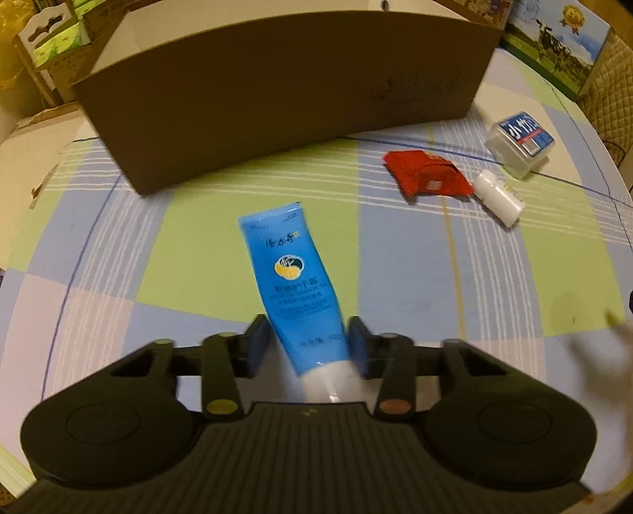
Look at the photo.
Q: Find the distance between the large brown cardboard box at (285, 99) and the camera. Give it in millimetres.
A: 192 millimetres.
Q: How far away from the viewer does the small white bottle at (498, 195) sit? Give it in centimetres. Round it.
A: 20 centimetres.
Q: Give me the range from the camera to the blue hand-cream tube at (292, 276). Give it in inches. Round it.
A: 7 inches.
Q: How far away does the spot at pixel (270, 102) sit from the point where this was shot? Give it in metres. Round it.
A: 0.19 metres.
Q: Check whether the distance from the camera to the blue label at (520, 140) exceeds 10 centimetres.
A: Yep.
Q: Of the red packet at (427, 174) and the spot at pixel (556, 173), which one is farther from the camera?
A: The spot at pixel (556, 173).
